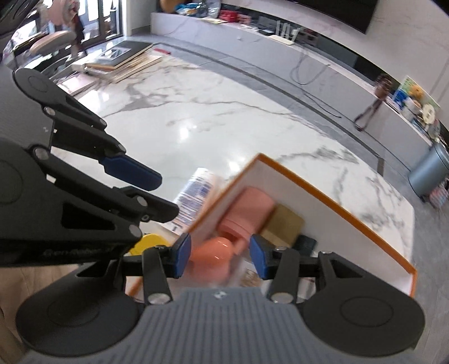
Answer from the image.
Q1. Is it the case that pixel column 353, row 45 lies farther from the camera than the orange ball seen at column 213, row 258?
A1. Yes.

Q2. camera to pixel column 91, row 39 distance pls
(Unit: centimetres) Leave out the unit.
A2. 172.7

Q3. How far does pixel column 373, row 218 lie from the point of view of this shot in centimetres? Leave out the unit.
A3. 37.4

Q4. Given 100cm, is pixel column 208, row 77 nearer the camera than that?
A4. Yes.

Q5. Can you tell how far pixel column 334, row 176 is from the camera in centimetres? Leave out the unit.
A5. 42.3

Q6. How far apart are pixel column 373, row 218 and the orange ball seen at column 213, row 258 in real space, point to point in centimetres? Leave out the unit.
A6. 39.0

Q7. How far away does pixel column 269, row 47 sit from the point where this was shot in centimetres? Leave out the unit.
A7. 143.6

